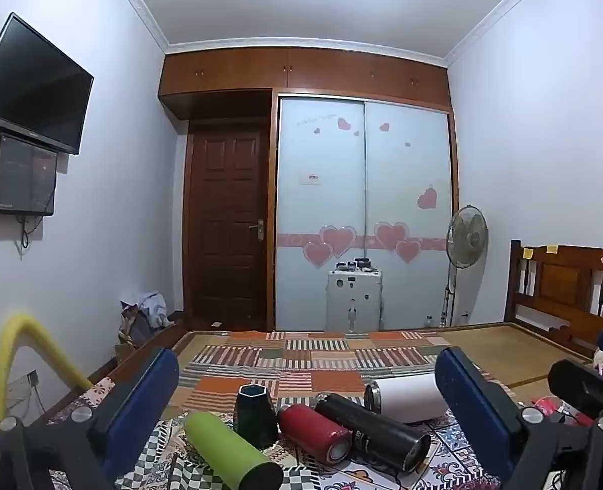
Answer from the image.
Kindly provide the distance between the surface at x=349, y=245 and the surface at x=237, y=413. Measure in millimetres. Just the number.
2042
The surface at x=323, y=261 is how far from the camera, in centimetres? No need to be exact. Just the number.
238
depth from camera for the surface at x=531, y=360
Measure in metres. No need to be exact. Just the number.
1.01
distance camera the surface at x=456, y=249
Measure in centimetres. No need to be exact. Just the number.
186
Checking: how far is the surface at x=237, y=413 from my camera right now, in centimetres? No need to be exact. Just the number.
41
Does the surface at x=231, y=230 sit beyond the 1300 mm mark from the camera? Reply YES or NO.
YES
